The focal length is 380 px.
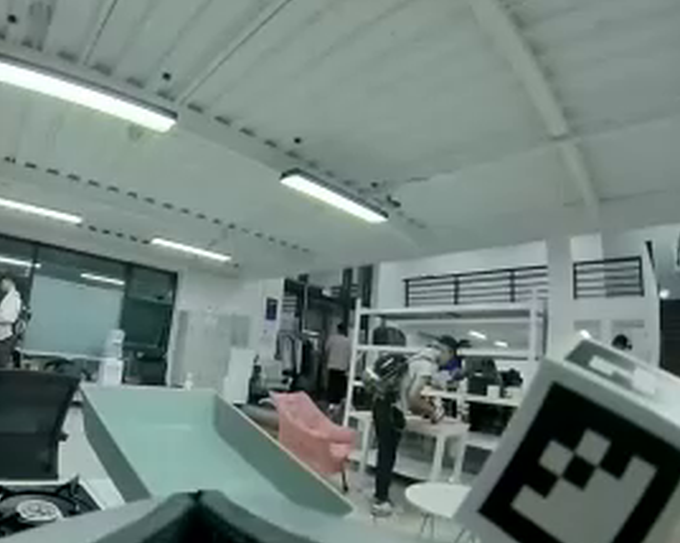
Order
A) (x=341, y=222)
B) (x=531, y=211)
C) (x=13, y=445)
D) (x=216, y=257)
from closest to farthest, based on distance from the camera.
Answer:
(x=13, y=445) < (x=531, y=211) < (x=341, y=222) < (x=216, y=257)

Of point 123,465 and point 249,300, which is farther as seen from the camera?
point 249,300

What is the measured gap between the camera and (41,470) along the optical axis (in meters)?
1.25

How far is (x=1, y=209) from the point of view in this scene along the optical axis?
3.66m

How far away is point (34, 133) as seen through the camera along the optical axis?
260.1cm

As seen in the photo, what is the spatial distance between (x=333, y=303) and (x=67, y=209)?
394.7 cm

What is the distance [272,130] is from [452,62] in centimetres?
140.2

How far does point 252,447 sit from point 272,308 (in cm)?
533.2

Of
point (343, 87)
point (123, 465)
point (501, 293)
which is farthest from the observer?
point (501, 293)

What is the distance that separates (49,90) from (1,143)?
74.30 inches

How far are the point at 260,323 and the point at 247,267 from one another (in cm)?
86.0

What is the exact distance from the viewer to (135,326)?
464.0 centimetres

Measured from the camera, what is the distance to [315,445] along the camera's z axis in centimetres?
316.2

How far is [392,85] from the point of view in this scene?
2.53 m

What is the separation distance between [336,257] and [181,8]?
14.404 feet

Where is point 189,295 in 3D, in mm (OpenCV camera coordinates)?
(-2007, 314, 4911)

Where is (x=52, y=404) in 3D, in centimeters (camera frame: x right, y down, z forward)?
(-125.1, 60.9, 131.1)

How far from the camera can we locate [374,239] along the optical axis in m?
5.31

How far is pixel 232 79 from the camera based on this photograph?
7.814 ft

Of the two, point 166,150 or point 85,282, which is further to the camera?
point 85,282

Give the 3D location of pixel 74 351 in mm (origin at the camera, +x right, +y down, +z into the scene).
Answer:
(-3393, 1045, 4092)

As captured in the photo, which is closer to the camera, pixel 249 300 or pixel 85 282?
pixel 85 282

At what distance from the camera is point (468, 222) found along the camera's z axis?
4620 millimetres
